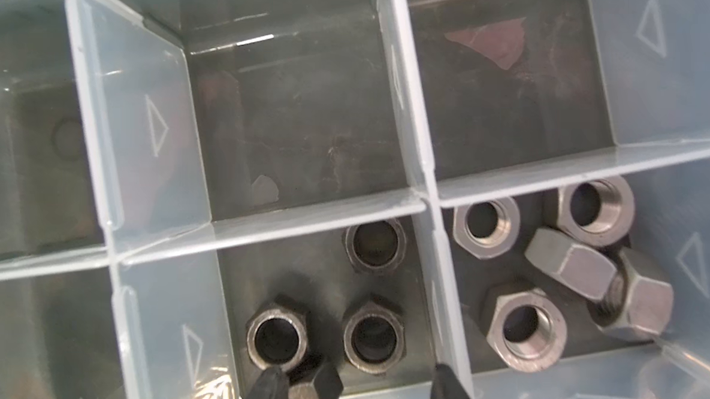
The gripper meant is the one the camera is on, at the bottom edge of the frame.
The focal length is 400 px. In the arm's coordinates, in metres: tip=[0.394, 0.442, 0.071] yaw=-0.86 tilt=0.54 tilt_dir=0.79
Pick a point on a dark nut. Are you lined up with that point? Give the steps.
Dark nut: pixel (371, 327)
Going straight down, the gripper lands at: (360, 333)
Offset right in the image ≈ 0.004 m
Offset up in the image ≈ 0.000 m
Image right, in the arm's axes = (cos(yaw), sin(yaw)) = (cos(-0.86), sin(-0.86)) = (0.652, -0.758)
Image up, in the arm's axes = (-sin(yaw), cos(yaw)) = (0.758, 0.652)
Move = offset right · image right + offset up · image up = 0.004 · (0.652, -0.758) + 0.000 · (0.758, 0.652) = (0.003, -0.003) m
New position = tip + move = (0.394, 0.442) + (0.003, -0.003) = (0.397, 0.439) m
Distance to move = √(0.003² + (-0.003)²) = 0.004 m
Lined up (within 0.02 m)? 0.004 < 0.02, so yes
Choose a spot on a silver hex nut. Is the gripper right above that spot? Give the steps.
Silver hex nut: pixel (574, 265)
Going straight down, the gripper lands at: (360, 333)
Offset right in the image ≈ 0.063 m
Offset up in the image ≈ 0.025 m
Image right, in the arm's axes = (cos(yaw), sin(yaw)) = (cos(-0.86), sin(-0.86)) = (0.652, -0.758)
Image up, in the arm's axes = (-sin(yaw), cos(yaw)) = (0.758, 0.652)
Move = offset right · image right + offset up · image up = 0.063 · (0.652, -0.758) + 0.025 · (0.758, 0.652) = (0.060, -0.031) m
New position = tip + move = (0.394, 0.442) + (0.060, -0.031) = (0.454, 0.411) m
Distance to move = √(0.060² + (-0.031)²) = 0.068 m
Lined up (within 0.02 m)? 0.068 ≥ 0.02, so no
